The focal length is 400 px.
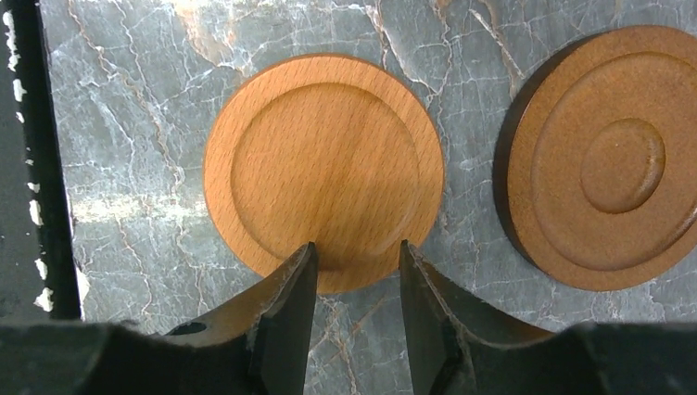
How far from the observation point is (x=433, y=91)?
0.510 ft

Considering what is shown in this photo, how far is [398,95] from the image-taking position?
0.144 m

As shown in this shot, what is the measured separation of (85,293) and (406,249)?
12.1cm

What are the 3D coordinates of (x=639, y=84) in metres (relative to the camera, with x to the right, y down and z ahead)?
(0.116, -0.045, 0.156)

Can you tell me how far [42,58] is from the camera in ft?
0.446

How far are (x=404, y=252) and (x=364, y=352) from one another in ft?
0.218

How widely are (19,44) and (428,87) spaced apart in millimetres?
140

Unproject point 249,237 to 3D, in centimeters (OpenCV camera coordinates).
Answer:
(-3.6, 1.5, 14.9)

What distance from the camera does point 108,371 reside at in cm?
3.3

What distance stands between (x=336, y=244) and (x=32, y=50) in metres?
0.121

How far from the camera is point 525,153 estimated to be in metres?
0.152

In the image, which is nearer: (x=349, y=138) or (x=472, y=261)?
(x=349, y=138)

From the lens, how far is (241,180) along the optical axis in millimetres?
145

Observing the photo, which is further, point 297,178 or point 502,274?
point 502,274

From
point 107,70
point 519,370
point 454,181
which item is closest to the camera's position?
point 519,370

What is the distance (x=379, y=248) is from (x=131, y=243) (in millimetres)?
93

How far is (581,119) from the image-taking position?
0.511 ft

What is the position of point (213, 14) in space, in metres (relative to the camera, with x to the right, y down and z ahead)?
(-0.046, -0.063, 0.140)

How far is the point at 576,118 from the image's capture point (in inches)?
6.11

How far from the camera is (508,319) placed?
3.07 inches

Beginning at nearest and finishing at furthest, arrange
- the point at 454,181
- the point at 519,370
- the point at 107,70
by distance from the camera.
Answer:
the point at 519,370 → the point at 107,70 → the point at 454,181

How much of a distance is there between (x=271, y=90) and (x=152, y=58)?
4.2 centimetres

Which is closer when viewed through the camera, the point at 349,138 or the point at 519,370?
the point at 519,370
